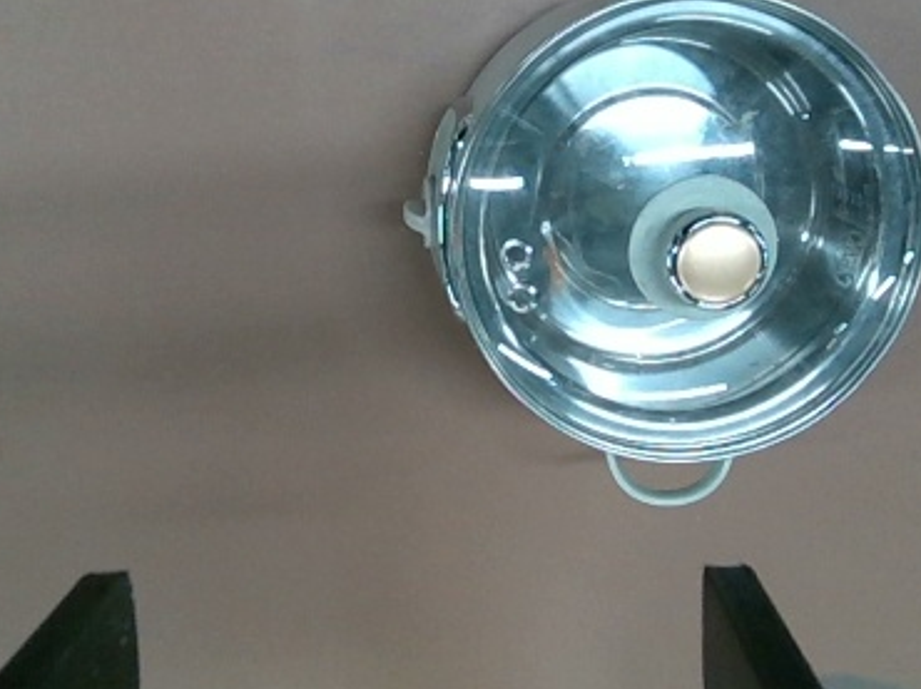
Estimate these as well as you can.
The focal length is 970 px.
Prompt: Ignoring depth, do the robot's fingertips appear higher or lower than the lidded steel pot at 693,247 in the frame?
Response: lower

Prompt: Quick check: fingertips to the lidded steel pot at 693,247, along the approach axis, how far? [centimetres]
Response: ~27.4 cm

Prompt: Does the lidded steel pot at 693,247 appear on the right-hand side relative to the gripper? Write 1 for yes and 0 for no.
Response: 1

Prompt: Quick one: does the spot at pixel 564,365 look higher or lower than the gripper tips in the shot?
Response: higher

